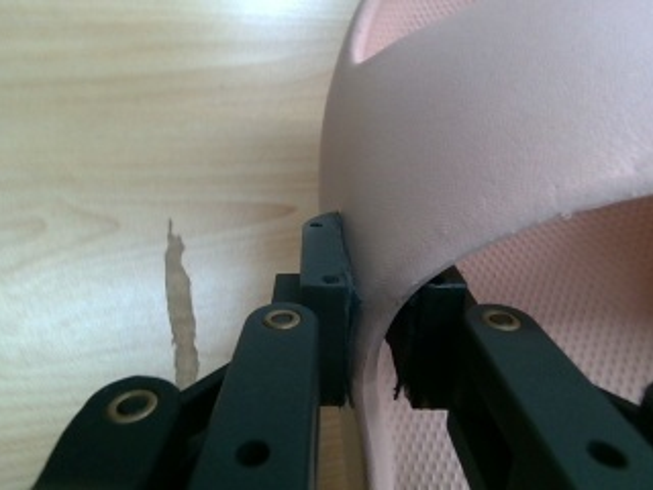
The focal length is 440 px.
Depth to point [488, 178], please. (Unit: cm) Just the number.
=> 7.3
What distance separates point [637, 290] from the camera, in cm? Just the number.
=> 17.0
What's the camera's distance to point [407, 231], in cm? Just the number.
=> 7.9
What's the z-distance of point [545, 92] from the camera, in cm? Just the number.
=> 7.3
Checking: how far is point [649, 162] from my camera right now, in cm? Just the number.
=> 6.4
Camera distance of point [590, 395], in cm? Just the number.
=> 5.8
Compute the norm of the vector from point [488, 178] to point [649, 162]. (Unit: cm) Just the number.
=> 2.2
